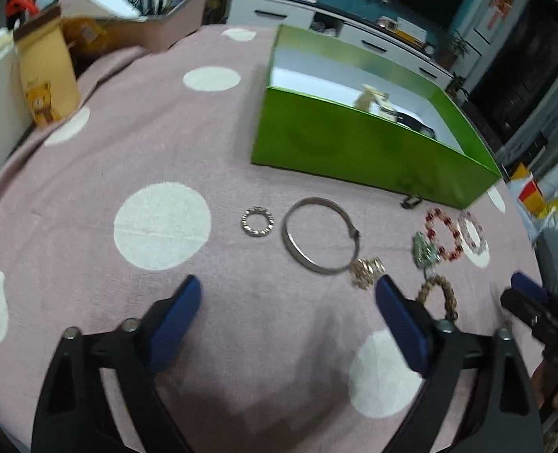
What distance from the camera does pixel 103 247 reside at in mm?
128

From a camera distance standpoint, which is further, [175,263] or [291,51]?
[291,51]

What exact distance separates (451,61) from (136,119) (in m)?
2.64

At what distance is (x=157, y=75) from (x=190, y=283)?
0.898 ft

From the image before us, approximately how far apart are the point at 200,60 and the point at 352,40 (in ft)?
5.63

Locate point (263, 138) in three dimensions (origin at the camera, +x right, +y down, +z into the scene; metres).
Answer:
(-0.012, -0.065, 0.167)

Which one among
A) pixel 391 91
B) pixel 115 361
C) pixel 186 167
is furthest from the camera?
pixel 391 91

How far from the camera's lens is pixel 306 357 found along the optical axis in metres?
0.13

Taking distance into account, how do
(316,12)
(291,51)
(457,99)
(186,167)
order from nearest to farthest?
(186,167), (291,51), (316,12), (457,99)

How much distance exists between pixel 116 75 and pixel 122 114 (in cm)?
10.7

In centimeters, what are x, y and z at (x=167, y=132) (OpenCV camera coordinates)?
(-10.3, -8.4, 18.7)

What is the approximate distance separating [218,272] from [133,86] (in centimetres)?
24.8

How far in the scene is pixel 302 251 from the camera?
0.539 ft

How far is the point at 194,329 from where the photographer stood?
123mm

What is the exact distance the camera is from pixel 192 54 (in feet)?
0.89

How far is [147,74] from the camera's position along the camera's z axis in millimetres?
226

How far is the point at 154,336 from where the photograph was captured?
6.7cm

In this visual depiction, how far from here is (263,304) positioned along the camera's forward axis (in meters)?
0.14

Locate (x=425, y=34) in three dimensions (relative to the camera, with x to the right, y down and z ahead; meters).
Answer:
(1.337, -1.735, 1.315)

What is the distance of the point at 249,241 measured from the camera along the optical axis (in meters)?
0.16

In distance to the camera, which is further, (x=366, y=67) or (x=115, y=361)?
(x=366, y=67)

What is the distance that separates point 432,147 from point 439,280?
0.12 metres

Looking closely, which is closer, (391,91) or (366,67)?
(366,67)
